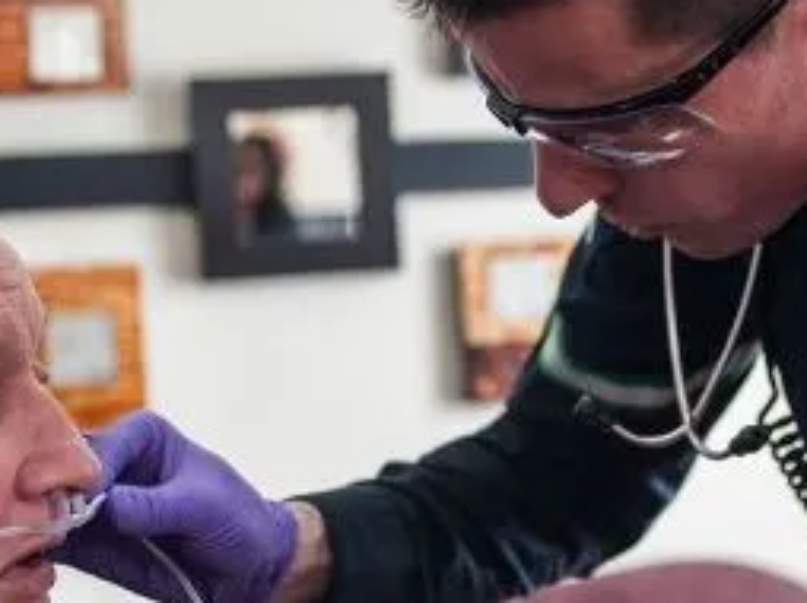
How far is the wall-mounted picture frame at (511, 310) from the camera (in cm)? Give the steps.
Opposite edges: (500, 238), (499, 401)
Actual span ≈ 24.0 cm
Span in pixels = √((500 - 499)² + (401 - 238)²) = 163 px
Focal length ≈ 2050 px
Distance = focal length · actual span / span in pixels = 2050 · 24.0 / 163 = 301.8 cm
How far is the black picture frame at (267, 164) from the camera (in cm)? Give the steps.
Opposite edges: (192, 175), (396, 175)
Actual span ≈ 28.8 cm
Span in pixels = 396 - 192 = 204 px
Distance = focal length · actual span / span in pixels = 2050 · 28.8 / 204 = 289.4 cm
